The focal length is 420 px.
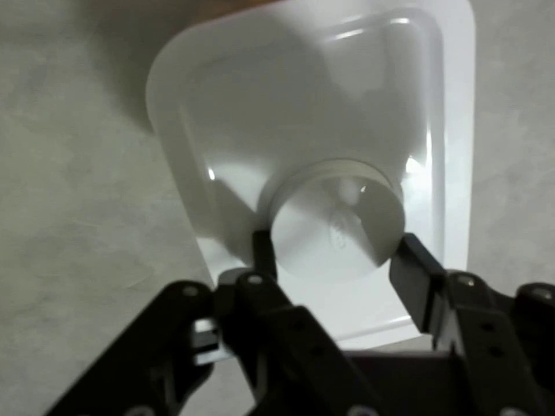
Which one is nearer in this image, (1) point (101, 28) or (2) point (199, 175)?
(2) point (199, 175)

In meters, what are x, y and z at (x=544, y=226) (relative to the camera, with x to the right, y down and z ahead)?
(0.247, 0.017, 0.404)

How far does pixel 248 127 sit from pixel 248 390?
415 millimetres

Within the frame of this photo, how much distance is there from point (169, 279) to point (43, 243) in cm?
11.1

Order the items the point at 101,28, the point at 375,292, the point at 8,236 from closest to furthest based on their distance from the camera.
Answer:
the point at 375,292 → the point at 101,28 → the point at 8,236

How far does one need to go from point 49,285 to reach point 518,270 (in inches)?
17.80

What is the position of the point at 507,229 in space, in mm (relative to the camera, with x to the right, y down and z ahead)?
(212, 20, 401)

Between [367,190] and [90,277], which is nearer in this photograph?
[367,190]

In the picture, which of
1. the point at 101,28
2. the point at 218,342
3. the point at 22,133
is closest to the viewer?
the point at 218,342

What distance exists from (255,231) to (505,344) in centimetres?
10.1

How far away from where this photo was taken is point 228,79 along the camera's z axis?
0.145 meters

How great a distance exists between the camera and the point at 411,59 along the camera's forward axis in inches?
5.87

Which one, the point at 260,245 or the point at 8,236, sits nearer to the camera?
the point at 260,245

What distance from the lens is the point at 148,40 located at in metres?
0.278

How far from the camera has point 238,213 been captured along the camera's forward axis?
0.554ft

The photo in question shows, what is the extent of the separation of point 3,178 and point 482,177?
38.7 cm

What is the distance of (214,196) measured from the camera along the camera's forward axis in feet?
0.540

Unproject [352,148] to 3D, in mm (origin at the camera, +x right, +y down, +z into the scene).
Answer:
(28, -23, 162)

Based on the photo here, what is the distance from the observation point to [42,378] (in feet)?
1.462

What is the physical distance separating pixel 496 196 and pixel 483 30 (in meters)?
0.147

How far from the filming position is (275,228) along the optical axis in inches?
6.16

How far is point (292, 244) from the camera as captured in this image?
15.9 cm

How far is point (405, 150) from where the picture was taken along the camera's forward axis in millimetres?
165
